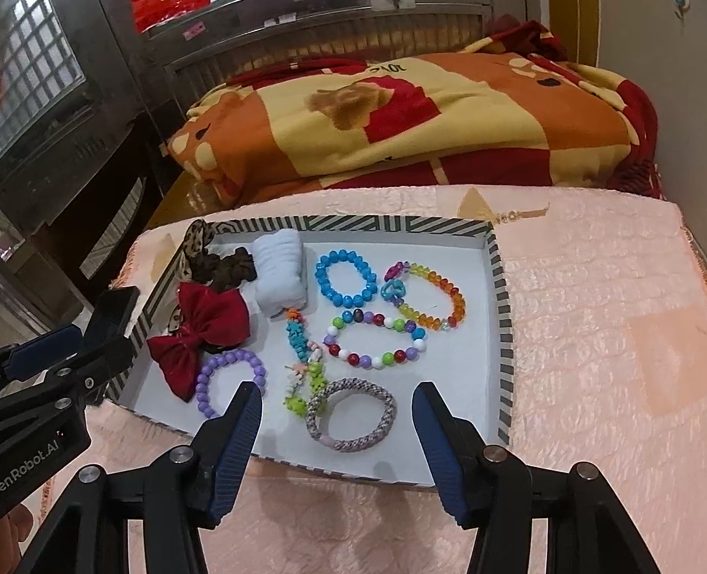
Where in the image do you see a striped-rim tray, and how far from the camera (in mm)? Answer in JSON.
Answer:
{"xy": [499, 312], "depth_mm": 241}

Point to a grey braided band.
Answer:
[351,414]

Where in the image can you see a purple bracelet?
[230,381]

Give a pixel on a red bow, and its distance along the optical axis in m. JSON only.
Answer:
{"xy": [206, 336], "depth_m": 0.263}

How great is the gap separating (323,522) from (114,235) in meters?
0.571

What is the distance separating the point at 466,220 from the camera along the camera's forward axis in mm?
287

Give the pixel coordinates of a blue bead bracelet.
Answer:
(346, 278)

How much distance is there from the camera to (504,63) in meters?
0.366

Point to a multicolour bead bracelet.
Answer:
[374, 338]

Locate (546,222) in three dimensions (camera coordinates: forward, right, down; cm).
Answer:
(30.9, 20.9, -7.1)

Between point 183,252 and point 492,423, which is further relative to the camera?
point 183,252

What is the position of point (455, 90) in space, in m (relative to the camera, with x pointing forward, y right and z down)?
(0.317, 0.119, -0.226)

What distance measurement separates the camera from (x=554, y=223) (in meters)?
0.307

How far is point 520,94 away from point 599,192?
5.82 inches

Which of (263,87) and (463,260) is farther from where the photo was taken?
(263,87)

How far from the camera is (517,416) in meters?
0.209

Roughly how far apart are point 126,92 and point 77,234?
14.21 inches

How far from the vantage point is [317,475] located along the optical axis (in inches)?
8.04

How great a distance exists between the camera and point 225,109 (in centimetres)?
37.8

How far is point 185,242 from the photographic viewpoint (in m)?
0.301

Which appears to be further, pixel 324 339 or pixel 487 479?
pixel 324 339

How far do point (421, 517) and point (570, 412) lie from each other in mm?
137

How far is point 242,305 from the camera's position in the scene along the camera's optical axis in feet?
0.873
